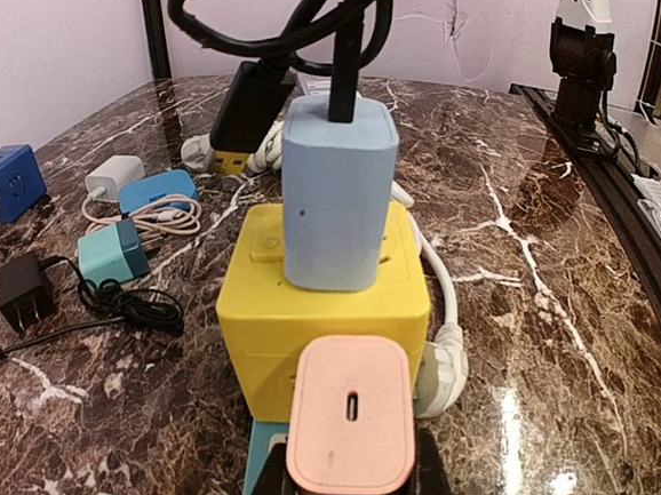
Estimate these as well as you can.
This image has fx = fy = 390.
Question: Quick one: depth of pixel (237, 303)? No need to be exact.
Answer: 11 centimeters.

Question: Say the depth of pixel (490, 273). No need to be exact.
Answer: 25 centimeters.

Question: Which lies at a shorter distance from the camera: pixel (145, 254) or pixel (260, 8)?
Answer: Pixel (145, 254).

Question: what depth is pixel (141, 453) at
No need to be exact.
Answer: 15 centimeters.

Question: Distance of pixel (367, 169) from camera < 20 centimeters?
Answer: Yes.

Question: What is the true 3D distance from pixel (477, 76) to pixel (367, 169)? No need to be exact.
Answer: 71 centimeters.

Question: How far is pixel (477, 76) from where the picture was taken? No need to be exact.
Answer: 66 centimeters.

